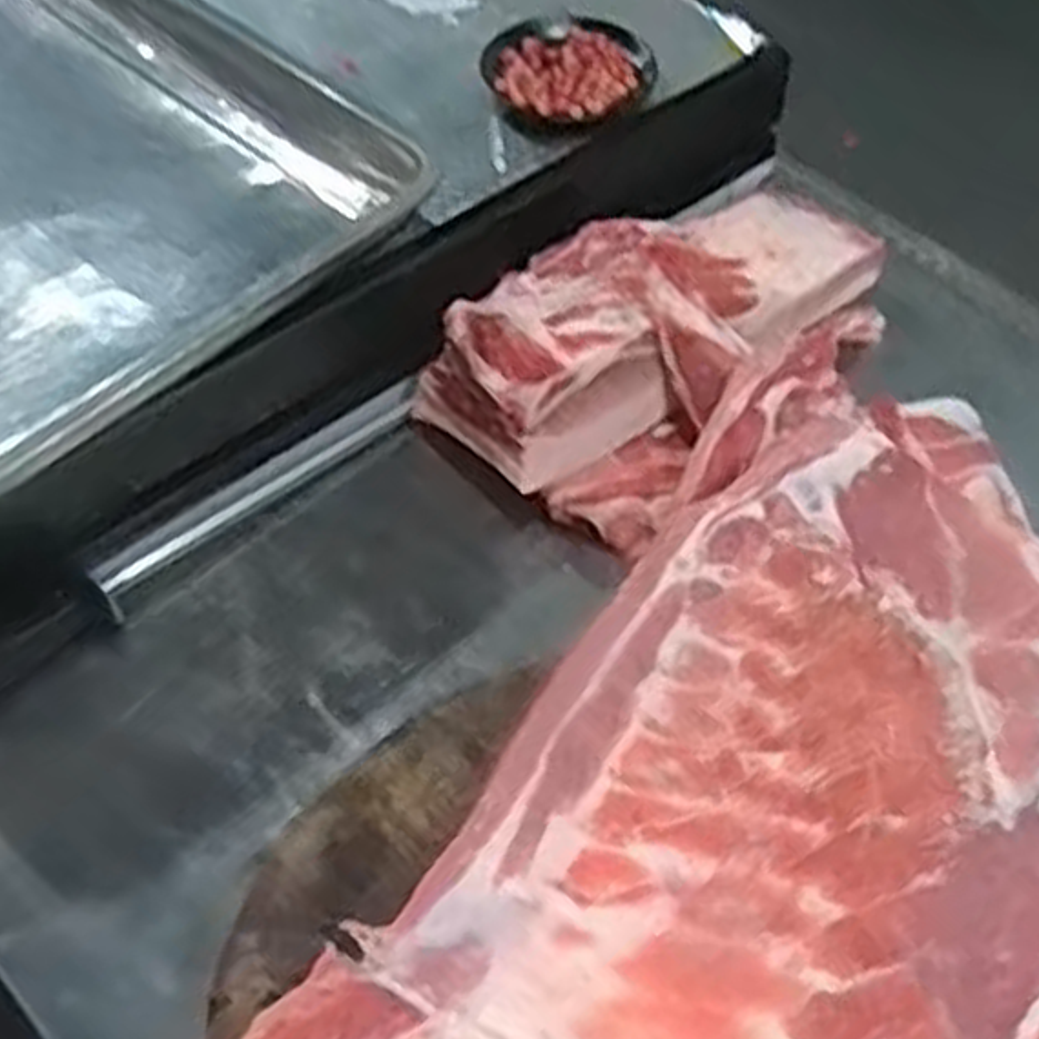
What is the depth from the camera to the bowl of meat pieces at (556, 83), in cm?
94.6
